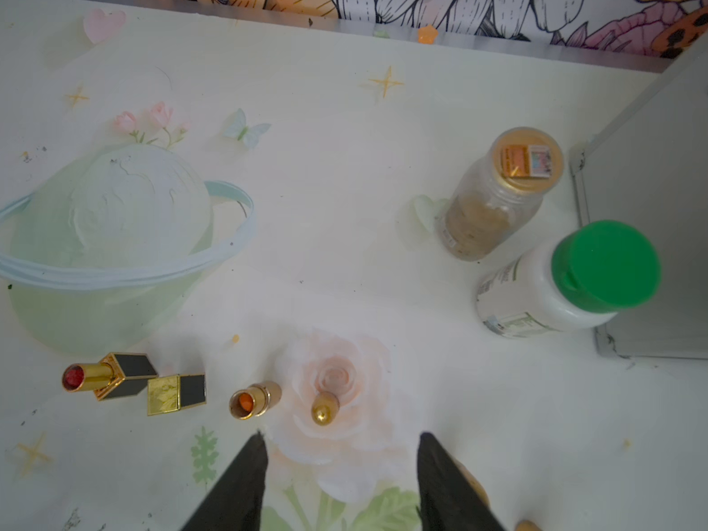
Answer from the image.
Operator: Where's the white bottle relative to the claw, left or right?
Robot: right
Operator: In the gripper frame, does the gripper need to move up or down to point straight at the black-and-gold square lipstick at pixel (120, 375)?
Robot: down
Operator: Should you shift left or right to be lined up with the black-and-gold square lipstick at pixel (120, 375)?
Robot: left
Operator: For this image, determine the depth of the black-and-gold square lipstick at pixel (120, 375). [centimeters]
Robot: 21.2 centimeters
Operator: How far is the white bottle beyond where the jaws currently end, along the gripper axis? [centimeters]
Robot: 6.3 centimeters
